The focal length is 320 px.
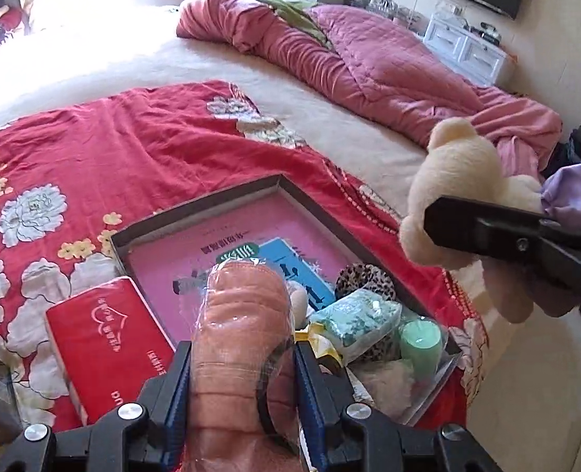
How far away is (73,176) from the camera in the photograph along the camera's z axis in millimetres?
368

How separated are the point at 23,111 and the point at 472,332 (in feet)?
2.88

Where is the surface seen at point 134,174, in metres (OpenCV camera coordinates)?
(-0.205, -0.087, 0.390)

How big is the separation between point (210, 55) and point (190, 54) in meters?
0.06

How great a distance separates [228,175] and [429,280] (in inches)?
11.47

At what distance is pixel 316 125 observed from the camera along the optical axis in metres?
0.61

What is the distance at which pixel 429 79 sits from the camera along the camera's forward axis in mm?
698

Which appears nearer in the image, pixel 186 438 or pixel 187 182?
pixel 186 438

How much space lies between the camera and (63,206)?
0.33m

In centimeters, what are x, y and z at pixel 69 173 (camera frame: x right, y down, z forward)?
(-30.6, -9.8, 37.0)

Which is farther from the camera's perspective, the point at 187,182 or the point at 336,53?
the point at 336,53

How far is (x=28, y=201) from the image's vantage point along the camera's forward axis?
1.054 feet

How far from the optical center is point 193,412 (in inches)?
3.23

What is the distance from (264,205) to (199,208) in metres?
0.08

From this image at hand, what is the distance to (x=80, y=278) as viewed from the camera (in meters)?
0.27

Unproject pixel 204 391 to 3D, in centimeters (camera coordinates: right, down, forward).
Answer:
(-2.5, 4.6, 8.5)

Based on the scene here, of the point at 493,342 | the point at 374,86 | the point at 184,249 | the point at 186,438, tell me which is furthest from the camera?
the point at 374,86

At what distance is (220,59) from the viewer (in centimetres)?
80.4

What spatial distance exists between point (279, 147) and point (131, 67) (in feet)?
1.77

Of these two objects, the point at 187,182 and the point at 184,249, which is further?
the point at 187,182

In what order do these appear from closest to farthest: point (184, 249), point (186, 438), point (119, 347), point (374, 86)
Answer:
point (186, 438) → point (119, 347) → point (184, 249) → point (374, 86)

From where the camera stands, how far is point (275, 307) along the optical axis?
4.34 inches

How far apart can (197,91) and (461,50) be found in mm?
1777
